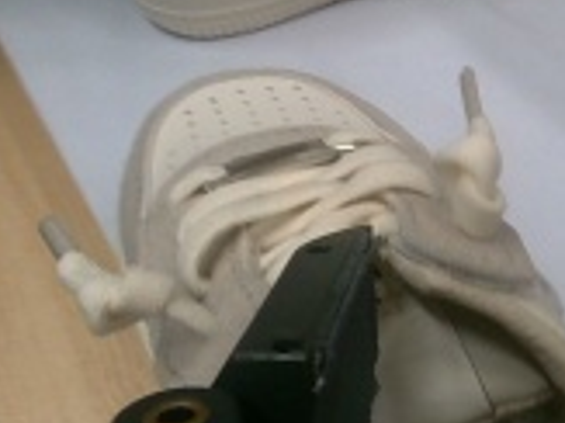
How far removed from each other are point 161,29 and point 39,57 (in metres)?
0.04

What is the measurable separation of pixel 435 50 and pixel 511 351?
0.15 meters

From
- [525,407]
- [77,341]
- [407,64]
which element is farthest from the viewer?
[407,64]

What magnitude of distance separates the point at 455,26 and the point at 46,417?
0.517 feet

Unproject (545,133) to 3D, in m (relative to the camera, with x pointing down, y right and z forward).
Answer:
(-0.022, 0.071, 0.197)

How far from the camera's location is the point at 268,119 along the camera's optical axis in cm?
14.7

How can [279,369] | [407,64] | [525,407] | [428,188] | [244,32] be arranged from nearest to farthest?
[279,369] → [525,407] → [428,188] → [407,64] → [244,32]

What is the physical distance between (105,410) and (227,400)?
123 mm

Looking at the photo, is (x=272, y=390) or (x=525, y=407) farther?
(x=525, y=407)

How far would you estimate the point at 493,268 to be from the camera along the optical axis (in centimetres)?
10.4

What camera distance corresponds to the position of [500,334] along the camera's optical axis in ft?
0.31

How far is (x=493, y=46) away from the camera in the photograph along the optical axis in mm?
224

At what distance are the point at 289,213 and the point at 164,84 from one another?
126mm

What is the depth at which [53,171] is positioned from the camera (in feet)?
0.79

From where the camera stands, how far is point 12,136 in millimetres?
254

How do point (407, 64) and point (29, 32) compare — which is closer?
point (407, 64)

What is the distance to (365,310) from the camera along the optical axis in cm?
8.7

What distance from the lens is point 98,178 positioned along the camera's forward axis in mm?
215

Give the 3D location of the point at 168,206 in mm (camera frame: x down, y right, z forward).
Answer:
(-1, -19, 137)

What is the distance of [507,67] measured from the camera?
0.22 metres

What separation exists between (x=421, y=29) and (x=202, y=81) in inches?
3.53

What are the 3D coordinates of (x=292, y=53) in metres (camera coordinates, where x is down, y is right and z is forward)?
(-0.048, 0.004, 0.238)

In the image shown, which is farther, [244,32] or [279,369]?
[244,32]
